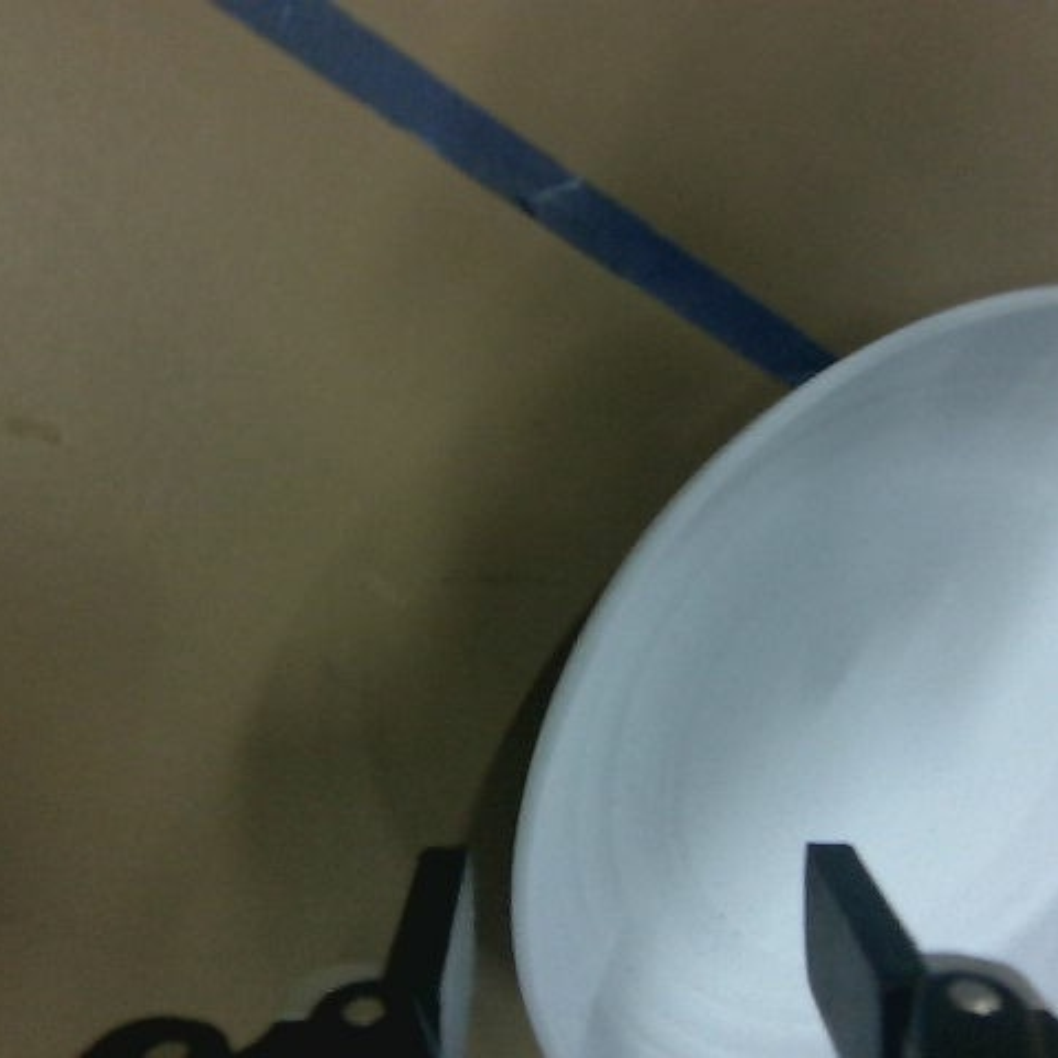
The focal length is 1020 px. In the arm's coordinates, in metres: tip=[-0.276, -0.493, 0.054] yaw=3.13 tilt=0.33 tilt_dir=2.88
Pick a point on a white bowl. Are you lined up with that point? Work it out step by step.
White bowl: pixel (935, 627)
Going straight down, the gripper lands at: (567, 807)
Error right in the image ≈ 0.086 m
Error up in the image ≈ 0.024 m
Image right, in the arm's axes = (cos(yaw), sin(yaw)) = (cos(3.13), sin(3.13)) = (-1.000, 0.012)
Image up, in the arm's axes = (-sin(yaw), cos(yaw)) = (-0.012, -1.000)
Move = error right · image right + error up · image up = 0.086 · (-1.000, 0.012) + 0.024 · (-0.012, -1.000) = (-0.086, -0.023) m
New position = tip + move = (-0.276, -0.493) + (-0.086, -0.023) = (-0.362, -0.516) m
Distance to move = √((-0.086)² + (-0.023)²) = 0.089 m
Lined up (within 0.02 m)? 0.089 ≥ 0.02, so no
